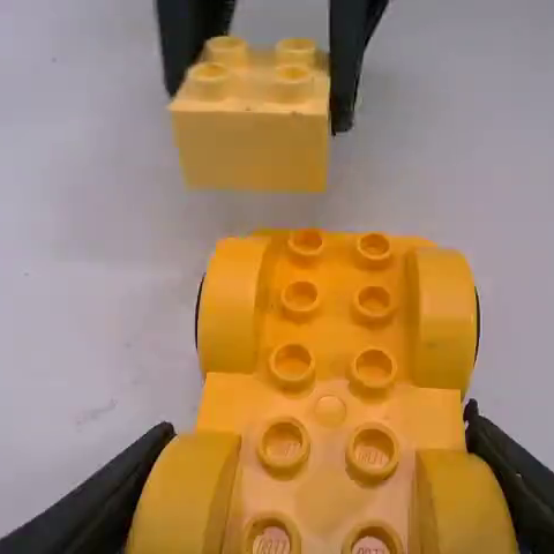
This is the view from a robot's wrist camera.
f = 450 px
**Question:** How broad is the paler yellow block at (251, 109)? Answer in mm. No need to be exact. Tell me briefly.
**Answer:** The paler yellow block at (251, 109): about 31 millimeters.

